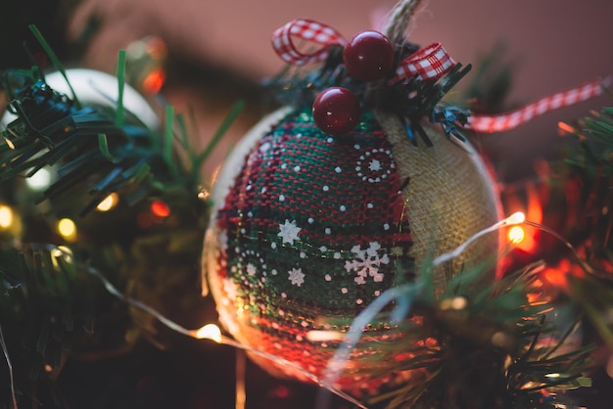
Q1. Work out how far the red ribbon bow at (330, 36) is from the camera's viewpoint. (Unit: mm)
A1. About 236 millimetres

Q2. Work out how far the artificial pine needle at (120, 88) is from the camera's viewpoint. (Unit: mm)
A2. About 238 millimetres

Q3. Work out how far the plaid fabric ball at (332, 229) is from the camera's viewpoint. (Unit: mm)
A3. About 215 millimetres

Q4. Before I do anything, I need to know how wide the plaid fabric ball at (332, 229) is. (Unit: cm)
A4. About 7.8 centimetres

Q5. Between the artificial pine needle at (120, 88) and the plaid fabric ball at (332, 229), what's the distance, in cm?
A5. About 7.5 centimetres

